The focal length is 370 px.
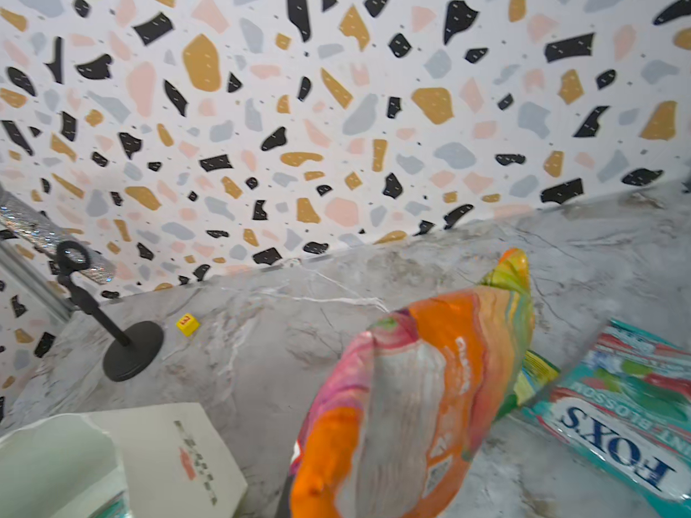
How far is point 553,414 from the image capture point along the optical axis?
35.7 cm

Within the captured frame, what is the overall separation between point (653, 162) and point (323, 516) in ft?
2.26

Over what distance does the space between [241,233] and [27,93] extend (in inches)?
14.78

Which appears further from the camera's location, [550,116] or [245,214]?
[245,214]

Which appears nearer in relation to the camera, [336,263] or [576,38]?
[576,38]

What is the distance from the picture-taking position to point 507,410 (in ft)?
1.25

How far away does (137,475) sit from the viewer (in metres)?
0.20

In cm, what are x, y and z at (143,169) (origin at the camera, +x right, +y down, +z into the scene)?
(-34.4, -14.0, 60.2)

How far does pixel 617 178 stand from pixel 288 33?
50.4 cm

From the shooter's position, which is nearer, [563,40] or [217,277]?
[563,40]

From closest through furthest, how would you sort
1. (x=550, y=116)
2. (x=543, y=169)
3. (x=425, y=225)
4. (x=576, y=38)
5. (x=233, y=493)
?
(x=233, y=493)
(x=576, y=38)
(x=550, y=116)
(x=543, y=169)
(x=425, y=225)

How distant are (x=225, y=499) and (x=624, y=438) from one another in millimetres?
341

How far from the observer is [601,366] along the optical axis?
14.86 inches

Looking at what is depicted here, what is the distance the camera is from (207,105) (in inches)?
21.19

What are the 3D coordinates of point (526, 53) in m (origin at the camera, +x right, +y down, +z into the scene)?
(0.217, -0.234, 0.496)

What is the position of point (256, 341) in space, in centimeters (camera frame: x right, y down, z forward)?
(-14.1, 12.1, 56.2)

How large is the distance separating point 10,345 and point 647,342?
103.9 cm

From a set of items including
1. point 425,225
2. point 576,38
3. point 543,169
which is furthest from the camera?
point 425,225

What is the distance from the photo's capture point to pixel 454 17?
1.554 feet

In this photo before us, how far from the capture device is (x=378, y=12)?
1.543ft

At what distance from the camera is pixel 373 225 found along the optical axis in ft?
2.16

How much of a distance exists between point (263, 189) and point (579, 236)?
0.47 meters

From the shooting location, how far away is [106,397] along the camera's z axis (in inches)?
22.21
